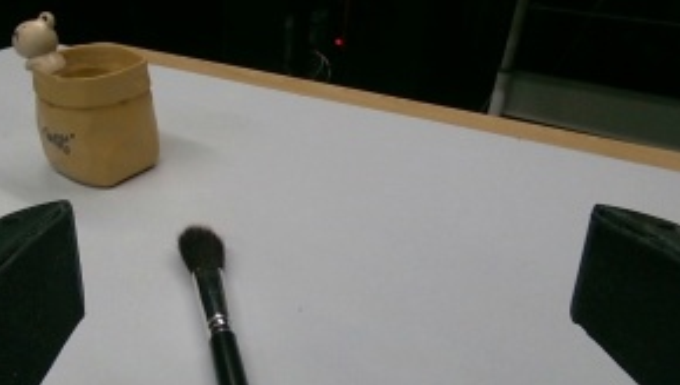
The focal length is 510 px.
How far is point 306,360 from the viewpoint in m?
0.215

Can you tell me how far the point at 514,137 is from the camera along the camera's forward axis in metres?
0.437

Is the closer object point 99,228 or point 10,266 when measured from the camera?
point 10,266

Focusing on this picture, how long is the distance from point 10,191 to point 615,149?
475 millimetres

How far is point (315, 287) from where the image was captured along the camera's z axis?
0.256 m

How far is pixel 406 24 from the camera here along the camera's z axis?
1.749m

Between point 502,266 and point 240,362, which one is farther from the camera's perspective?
point 502,266

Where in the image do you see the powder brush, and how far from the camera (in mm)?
(223,350), 201 mm

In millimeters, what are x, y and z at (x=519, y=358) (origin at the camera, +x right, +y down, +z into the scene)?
(76, 71, 226)

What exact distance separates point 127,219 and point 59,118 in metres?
0.079

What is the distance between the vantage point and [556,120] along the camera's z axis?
167.3 centimetres

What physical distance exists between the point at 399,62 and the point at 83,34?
104.6cm

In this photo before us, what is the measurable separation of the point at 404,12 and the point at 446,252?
1604 millimetres

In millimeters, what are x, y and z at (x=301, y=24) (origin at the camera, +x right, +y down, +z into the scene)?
(-150, -629, 1916)

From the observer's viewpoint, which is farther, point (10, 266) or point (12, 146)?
point (12, 146)

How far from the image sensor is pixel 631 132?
1592mm

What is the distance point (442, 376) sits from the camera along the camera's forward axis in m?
0.214

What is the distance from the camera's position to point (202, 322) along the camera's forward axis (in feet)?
0.750
